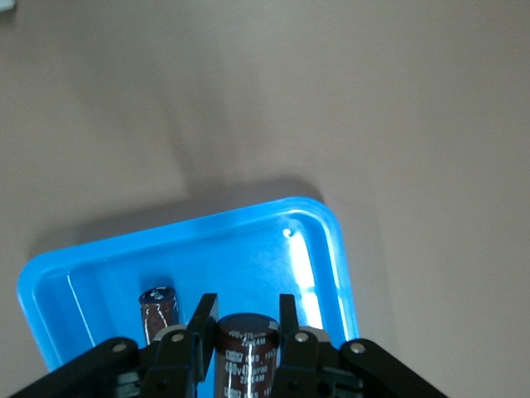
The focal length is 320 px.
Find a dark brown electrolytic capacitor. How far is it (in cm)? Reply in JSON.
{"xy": [245, 336], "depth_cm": 12.8}
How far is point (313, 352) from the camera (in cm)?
10.9
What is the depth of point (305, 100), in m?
0.26
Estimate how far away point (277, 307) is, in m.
0.30
